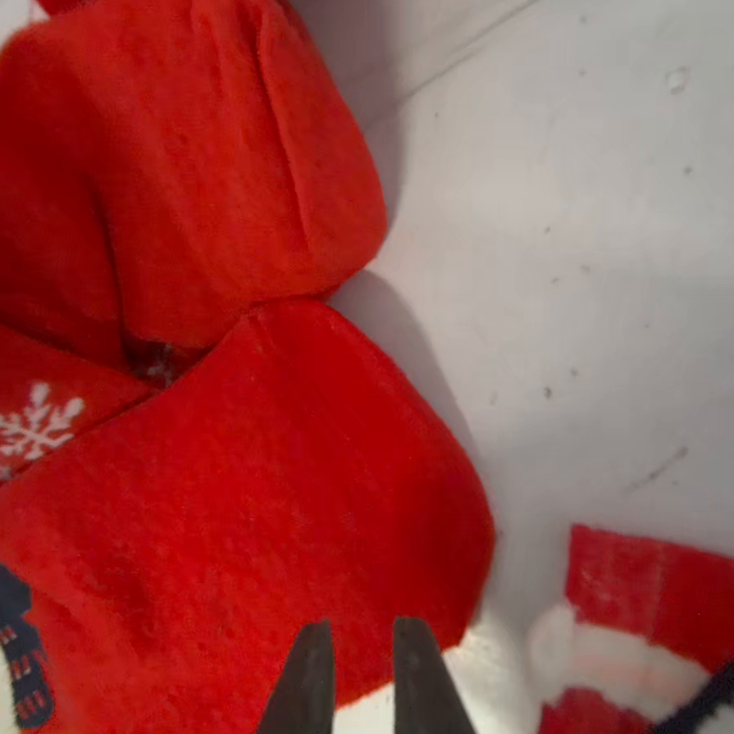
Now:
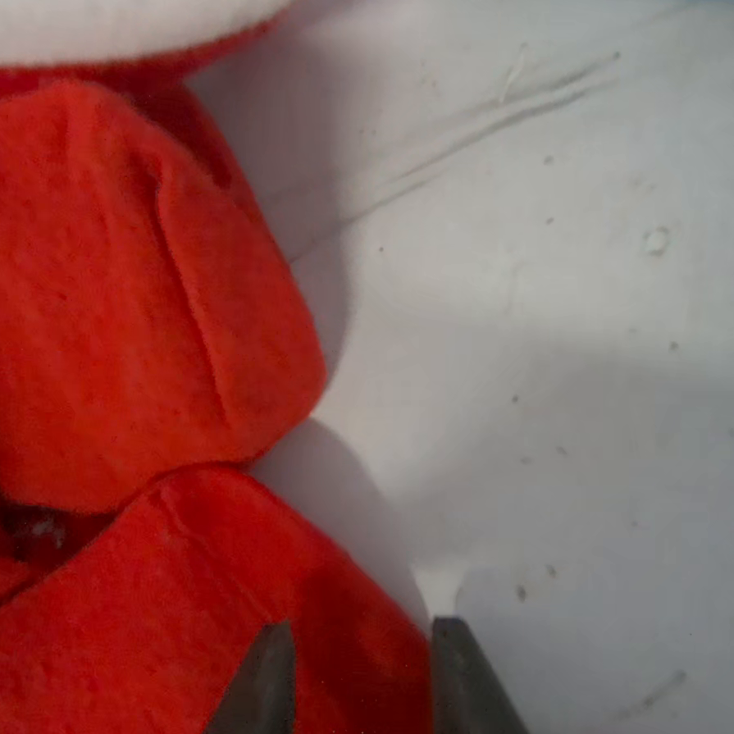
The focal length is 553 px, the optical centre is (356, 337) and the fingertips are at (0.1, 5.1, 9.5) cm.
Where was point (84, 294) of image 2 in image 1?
[200, 135]
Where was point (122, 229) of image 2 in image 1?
[231, 69]
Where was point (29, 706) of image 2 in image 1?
[147, 486]
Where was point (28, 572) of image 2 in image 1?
[147, 388]
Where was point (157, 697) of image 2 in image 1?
[245, 482]
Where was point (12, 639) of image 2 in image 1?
[137, 433]
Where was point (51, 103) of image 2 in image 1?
out of view
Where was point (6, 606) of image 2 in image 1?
[132, 409]
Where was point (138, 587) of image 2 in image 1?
[235, 392]
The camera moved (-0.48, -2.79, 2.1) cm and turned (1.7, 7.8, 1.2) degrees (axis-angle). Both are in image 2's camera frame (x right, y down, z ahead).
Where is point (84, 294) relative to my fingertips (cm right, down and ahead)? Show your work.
In image 1: (200, 135)
Lens distortion: small, but non-square pixels can throw off triangulation
Depth by eye ~ 9.5 cm
Right of the camera = (x - centre x) * depth / focal length = (84 - 356) * 9.5 / 553 = -4.7 cm
Down from the camera = (y - centre y) * depth / focal length = (294 - 337) * 9.5 / 553 = -0.7 cm
Offset = (right, down, depth) - fingertips = (-4.7, -0.7, 9.5) - (0.1, 5.1, 9.5) = (-4.8, -5.8, 0.0) cm
If I closed now, would that point be between the fingertips? no
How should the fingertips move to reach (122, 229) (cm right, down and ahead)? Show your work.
In image 1: (231, 69)
Lens distortion: small, but non-square pixels can throw off triangulation
Depth by eye ~ 8.9 cm
Right of the camera = (x - centre x) * depth / focal length = (122 - 356) * 8.9 / 553 = -3.8 cm
Down from the camera = (y - centre y) * depth / focal length = (229 - 337) * 8.9 / 553 = -1.7 cm
Offset = (right, down, depth) - fingertips = (-3.8, -1.7, 8.9) - (0.1, 5.1, 9.5) = (-3.9, -6.8, -0.6) cm
If I closed now, would that point be between the fingertips? no
